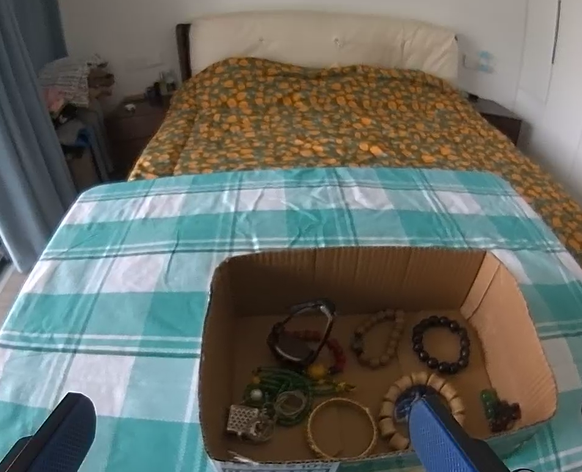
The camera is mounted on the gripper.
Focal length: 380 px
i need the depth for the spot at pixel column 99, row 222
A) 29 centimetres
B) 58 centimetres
B) 58 centimetres

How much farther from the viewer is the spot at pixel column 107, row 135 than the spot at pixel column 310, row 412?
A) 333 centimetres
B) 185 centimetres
B) 185 centimetres

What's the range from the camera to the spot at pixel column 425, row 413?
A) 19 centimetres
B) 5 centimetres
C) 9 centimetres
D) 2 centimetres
C) 9 centimetres

